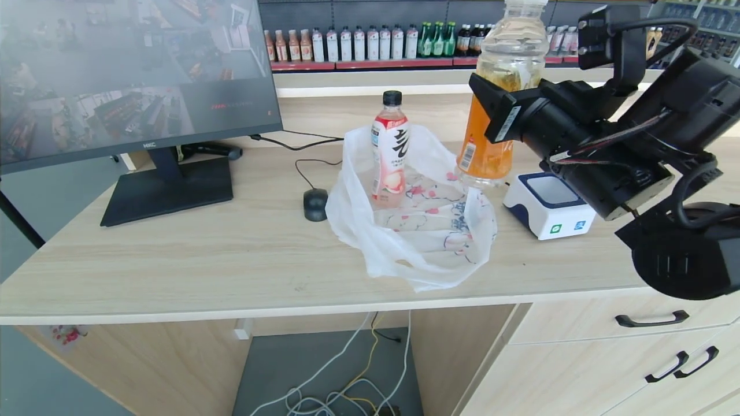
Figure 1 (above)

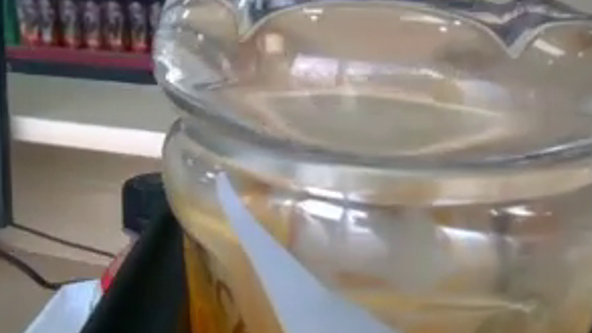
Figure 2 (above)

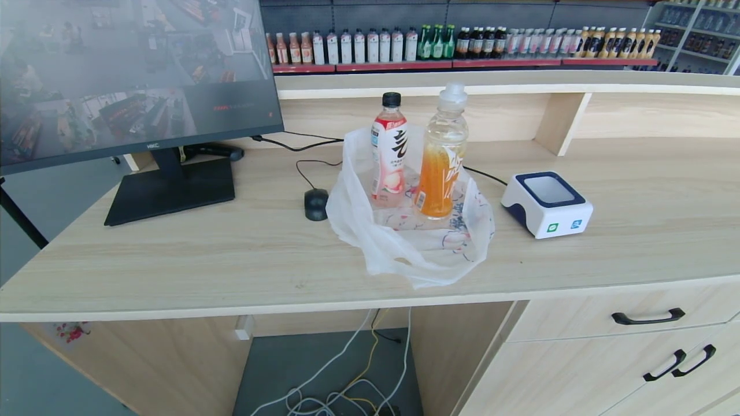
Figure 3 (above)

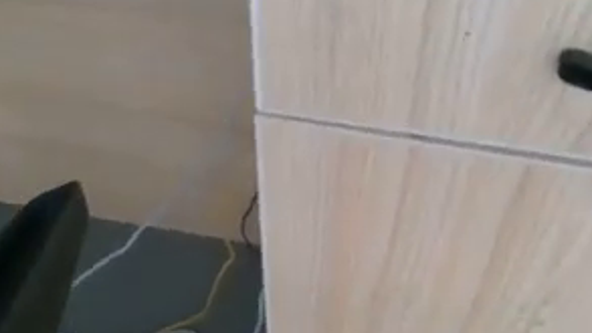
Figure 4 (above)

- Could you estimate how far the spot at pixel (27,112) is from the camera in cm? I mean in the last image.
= 124.4
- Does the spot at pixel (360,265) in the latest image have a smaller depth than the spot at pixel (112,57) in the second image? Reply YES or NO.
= YES
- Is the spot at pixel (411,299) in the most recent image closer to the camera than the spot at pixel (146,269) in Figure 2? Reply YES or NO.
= NO
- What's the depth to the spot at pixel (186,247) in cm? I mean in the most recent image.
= 128.4
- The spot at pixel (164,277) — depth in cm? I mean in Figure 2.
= 9.9
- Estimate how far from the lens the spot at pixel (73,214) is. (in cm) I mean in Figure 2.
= 62.0
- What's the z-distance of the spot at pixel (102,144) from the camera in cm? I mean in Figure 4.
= 127.9
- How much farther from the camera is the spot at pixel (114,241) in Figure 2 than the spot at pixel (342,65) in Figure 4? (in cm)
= 24.2
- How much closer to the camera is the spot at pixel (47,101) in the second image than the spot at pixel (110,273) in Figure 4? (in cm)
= 75.0
